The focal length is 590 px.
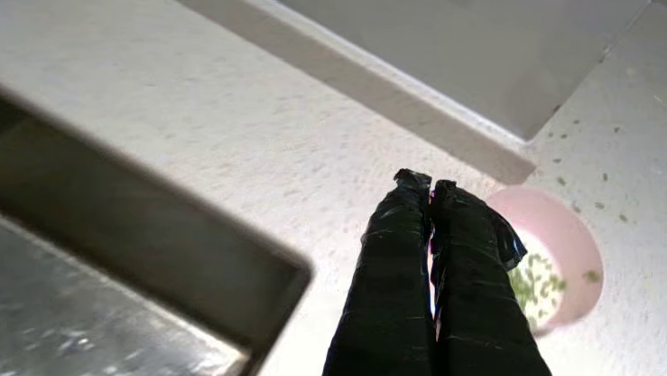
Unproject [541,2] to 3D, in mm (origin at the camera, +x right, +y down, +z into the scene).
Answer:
(145, -128, 415)

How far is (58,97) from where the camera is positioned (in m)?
0.463

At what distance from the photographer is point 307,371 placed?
39.4 cm

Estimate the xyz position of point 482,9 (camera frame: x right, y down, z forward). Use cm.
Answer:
(10.9, -12.9, 43.8)

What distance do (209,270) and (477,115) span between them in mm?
267

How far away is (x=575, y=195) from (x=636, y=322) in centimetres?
12.8

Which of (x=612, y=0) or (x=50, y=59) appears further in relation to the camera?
(x=50, y=59)

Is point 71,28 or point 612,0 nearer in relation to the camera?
point 612,0

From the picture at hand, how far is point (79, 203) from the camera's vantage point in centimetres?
52.9

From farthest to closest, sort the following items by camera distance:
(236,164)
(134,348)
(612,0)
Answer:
(134,348) > (236,164) > (612,0)

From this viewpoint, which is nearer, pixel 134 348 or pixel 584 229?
pixel 584 229

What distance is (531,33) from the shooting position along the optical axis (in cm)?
43.5

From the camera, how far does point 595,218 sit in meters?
0.537

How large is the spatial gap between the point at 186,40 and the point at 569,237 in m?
0.370

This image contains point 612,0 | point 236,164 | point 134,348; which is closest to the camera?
point 612,0

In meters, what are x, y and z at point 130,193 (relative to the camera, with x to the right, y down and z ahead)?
(-0.162, 0.006, 0.482)

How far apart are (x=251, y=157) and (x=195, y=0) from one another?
0.159 metres

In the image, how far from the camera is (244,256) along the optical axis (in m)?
0.472

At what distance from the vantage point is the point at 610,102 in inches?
24.89

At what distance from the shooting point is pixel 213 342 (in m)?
0.601

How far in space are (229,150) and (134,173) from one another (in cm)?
7.4

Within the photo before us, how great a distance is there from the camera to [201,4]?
53.4 cm

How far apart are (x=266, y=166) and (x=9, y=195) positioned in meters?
0.278
